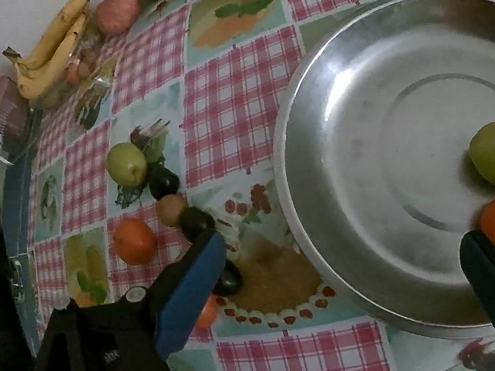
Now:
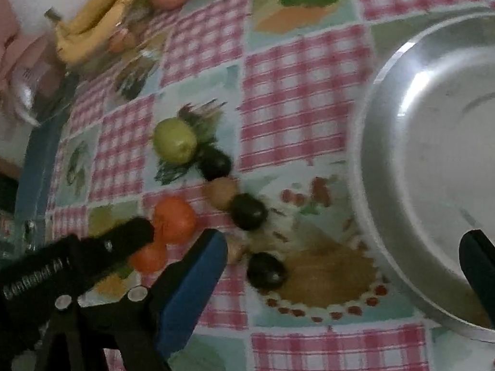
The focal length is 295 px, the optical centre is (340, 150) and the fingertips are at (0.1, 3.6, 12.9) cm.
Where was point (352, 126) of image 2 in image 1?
[277, 131]
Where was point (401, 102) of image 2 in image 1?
[327, 99]
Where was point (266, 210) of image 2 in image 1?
[212, 222]
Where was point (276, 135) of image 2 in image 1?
[216, 147]
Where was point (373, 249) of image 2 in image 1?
[305, 253]
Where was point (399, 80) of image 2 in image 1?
[322, 78]
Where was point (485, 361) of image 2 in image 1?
[448, 356]
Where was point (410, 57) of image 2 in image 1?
[332, 53]
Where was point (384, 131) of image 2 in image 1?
[312, 132]
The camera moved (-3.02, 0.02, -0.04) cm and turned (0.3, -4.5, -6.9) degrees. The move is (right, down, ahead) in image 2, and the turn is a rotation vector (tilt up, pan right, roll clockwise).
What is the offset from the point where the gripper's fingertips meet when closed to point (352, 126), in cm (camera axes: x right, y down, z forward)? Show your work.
In image 1: (277, 131)
Lens distortion: small
With the camera's turn undone = (277, 131) rotated by (-0.3, 4.5, 6.9) degrees = (303, 127)
Disparity in x = 303 - 352 = -49 px
Pixels from centre = 303 - 340 = -37 px
Depth = (focal length * move right - pixels from centre * move ahead) / disparity = (295 * (-3.02) - (-37) * (-0.04)) / (-49) = (-890.9 - 1.48) / (-49) = -892.38 / (-49) = 18.2 cm
Right of the camera = (x - centre x) * depth / focal length = (352 - 340) * 18.2 / 295 = 0.7 cm
Down from the camera = (y - centre y) * depth / focal length = (126 - 150) * 18.2 / 295 = -1.5 cm
From the fingertips = (right, down, depth) - fingertips = (0.7, -1.5, 18.2) - (0.1, 3.6, 12.9) = (0.6, -5.1, 5.3) cm
Between the fingers? no
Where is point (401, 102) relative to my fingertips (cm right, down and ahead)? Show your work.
In image 1: (327, 99)
Lens distortion: small
With the camera's turn undone = (327, 99) rotated by (-0.3, 4.5, 6.9) degrees = (356, 101)
Disparity in x = 356 - 401 = -45 px
Pixels from centre = 356 - 340 = 16 px
Depth = (focal length * move right - pixels from centre * move ahead) / disparity = (295 * (-3.02) - 16 * (-0.04)) / (-45) = (-890.9 - (-0.64)) / (-45) = -890.26 / (-45) = 19.8 cm
Right of the camera = (x - centre x) * depth / focal length = (401 - 340) * 19.8 / 295 = 4.1 cm
Down from the camera = (y - centre y) * depth / focal length = (102 - 150) * 19.8 / 295 = -3.2 cm
From the fingertips = (right, down, depth) - fingertips = (4.1, -3.2, 19.8) - (0.1, 3.6, 12.9) = (4.0, -6.8, 6.9) cm
Between the fingers? no
